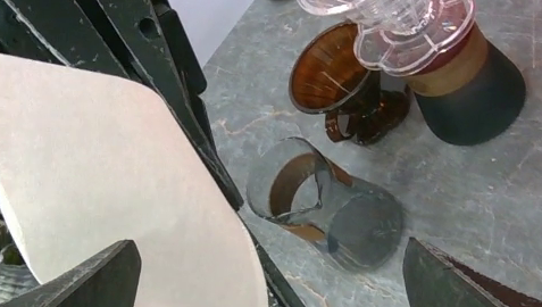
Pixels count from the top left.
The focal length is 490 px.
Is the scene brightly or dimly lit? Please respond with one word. Brightly
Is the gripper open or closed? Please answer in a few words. The gripper is open.
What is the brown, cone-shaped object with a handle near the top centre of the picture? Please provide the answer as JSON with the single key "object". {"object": "coffee dripper"}
Which one is more in the foreground, the dark carafe @ (x=473, y=94) or the filter @ (x=126, y=202)? Answer in JSON. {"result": "filter"}
